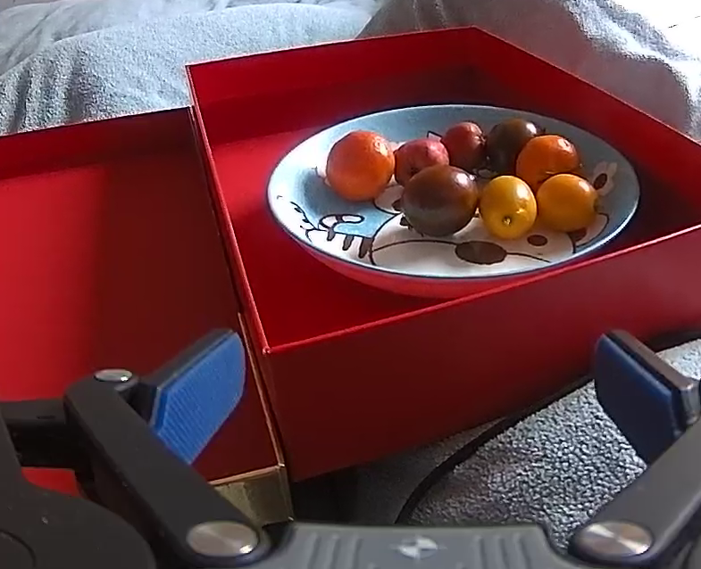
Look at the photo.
Prompt: As seen in the photo, which lies farther from the camera: the deep red cardboard box seen at x=511, y=330 or the surface at x=136, y=177? If something is missing from the image, reply "can't see it".
Response: the surface at x=136, y=177

